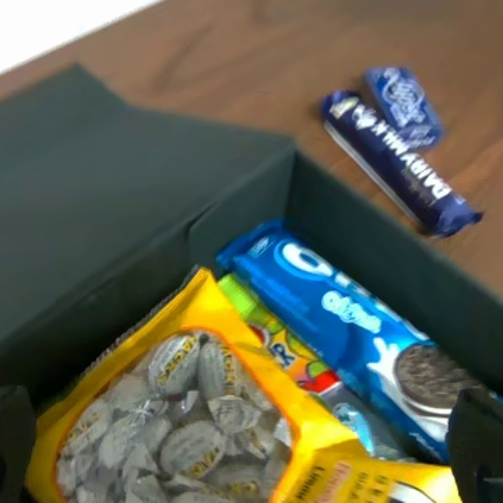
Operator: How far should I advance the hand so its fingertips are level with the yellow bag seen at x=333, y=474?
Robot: 36 millimeters
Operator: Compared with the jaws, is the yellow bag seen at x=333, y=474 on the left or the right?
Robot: right
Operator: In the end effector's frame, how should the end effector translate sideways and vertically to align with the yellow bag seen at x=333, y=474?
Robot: 34 millimeters right / 67 millimeters down
